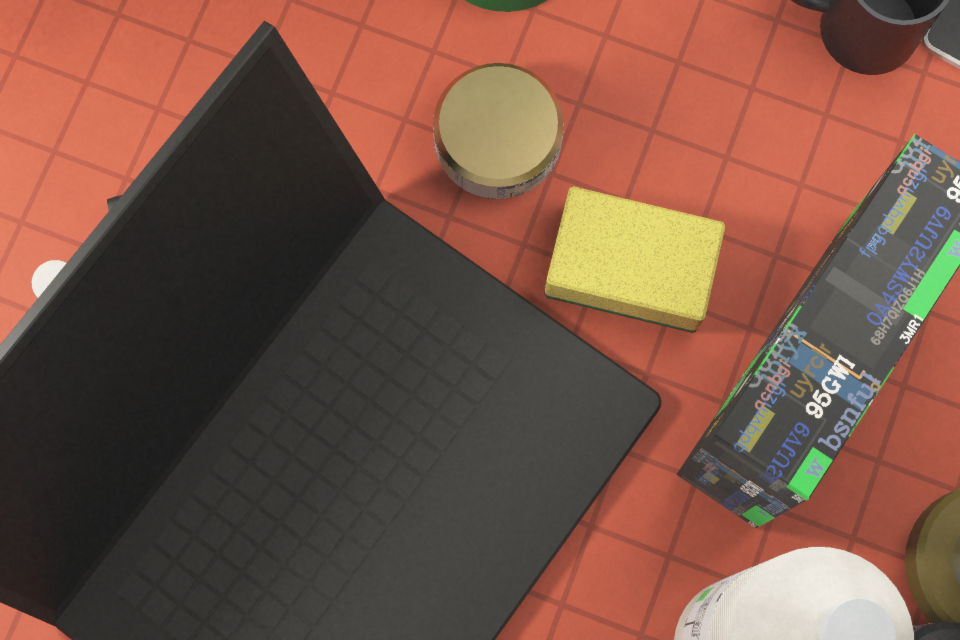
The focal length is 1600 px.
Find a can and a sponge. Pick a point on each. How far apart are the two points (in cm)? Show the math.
Can: pixel (498, 130), depth ~ 103.7 cm
Sponge: pixel (634, 260), depth ~ 101.3 cm
Difference across the image ~ 12.1 cm
Depth difference = 103.7 - 101.3 = 2.4 cm
Straight-line distance = sqrt(difference across the image**2 + depth difference**2) = sqrt(12.1**2 + 2.4**2) = 12.3 cm
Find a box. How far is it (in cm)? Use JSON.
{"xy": [835, 342], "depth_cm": 87.0}
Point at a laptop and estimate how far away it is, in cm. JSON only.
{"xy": [289, 403], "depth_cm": 101.9}
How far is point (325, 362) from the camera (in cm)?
102.6
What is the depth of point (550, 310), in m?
1.046
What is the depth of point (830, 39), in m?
1.073
